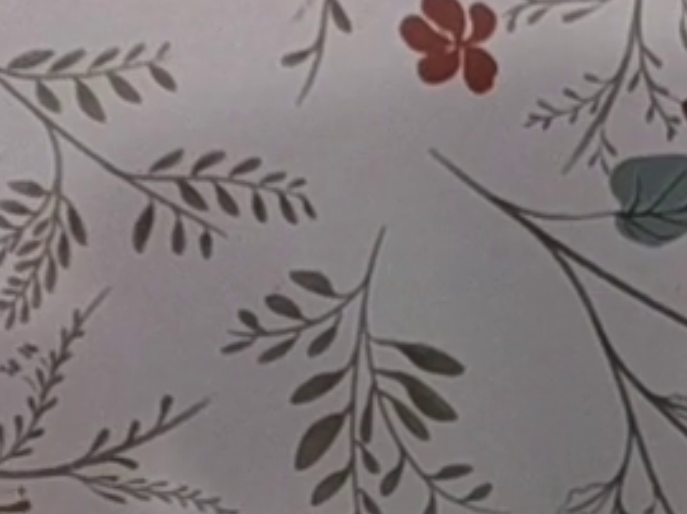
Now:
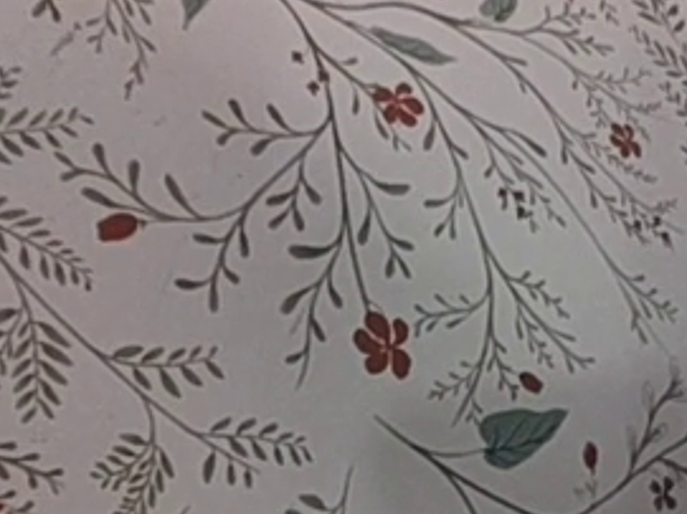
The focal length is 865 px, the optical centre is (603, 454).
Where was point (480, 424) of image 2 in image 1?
[612, 171]
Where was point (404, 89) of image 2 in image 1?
out of view
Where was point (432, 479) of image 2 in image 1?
[523, 254]
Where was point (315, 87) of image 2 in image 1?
out of view
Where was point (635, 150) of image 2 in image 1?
out of view
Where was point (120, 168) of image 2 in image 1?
out of view
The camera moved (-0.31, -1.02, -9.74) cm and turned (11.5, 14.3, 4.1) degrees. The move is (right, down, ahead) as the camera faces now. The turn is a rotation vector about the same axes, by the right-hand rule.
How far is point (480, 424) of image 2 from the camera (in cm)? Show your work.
Same point in image 1: (612, 171)
Lens distortion: too large to triangulate
Depth by eye ≈ 25.0 cm
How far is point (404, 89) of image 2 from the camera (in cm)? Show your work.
Same point in image 1: out of view, so can't triangulate
Depth by eye ≈ 24.3 cm
